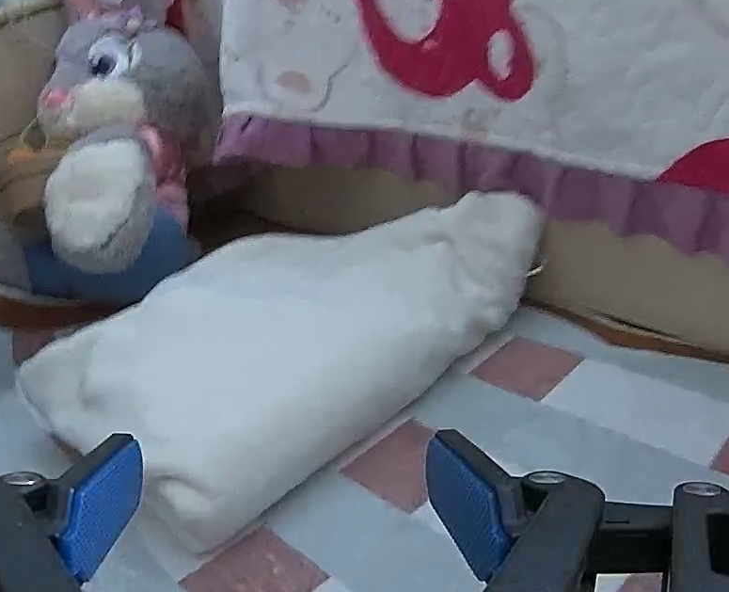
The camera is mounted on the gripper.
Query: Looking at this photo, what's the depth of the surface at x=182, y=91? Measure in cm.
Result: Around 74.2 cm.
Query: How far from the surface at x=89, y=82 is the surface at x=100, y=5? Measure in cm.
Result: 12.8 cm
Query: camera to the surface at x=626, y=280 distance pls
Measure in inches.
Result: 21.1 in.
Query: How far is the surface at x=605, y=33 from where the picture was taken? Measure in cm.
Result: About 44.4 cm from the camera.
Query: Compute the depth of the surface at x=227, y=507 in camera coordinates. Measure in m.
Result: About 0.426 m from the camera.
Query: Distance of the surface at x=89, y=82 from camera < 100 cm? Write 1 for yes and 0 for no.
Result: 1
